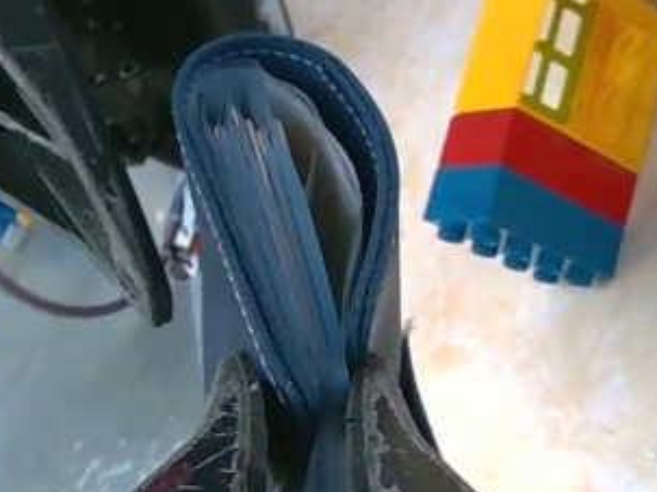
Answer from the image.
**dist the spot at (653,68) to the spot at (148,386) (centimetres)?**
36.5 cm.

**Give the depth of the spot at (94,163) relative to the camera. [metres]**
0.172 m.

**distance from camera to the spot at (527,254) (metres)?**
0.315 m.

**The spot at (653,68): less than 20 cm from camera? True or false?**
False.

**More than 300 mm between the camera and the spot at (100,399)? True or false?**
True.

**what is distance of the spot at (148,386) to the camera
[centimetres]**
57.7 cm.

